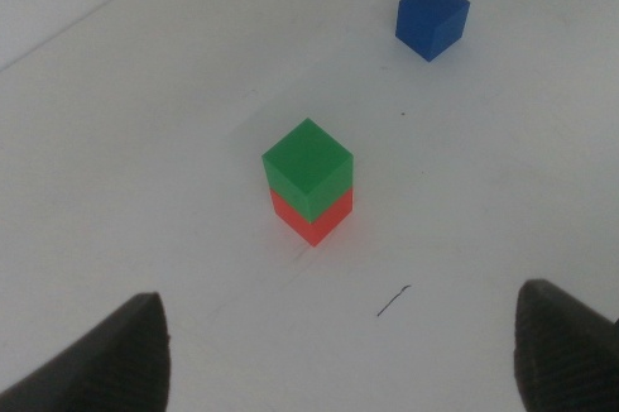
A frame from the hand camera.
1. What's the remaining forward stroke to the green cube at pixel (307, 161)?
It's 30.5 centimeters.
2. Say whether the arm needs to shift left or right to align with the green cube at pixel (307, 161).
Left, judging by the image.
